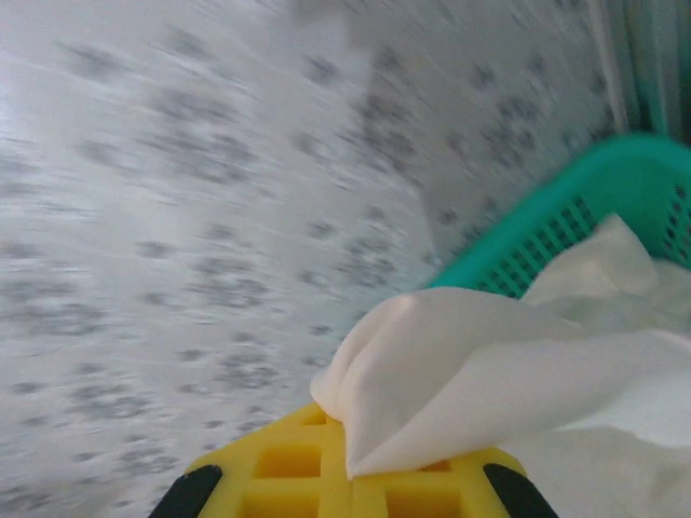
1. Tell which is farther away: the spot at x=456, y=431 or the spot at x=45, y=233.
spot at x=45, y=233
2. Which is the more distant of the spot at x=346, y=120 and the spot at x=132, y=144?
spot at x=346, y=120
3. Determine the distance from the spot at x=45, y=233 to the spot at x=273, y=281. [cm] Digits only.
11.4
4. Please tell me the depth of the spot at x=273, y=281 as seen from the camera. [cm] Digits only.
25.0
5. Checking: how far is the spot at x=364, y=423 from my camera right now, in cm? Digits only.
7.6
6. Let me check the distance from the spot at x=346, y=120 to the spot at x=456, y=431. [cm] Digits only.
16.4
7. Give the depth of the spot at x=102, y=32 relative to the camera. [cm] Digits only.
14.5
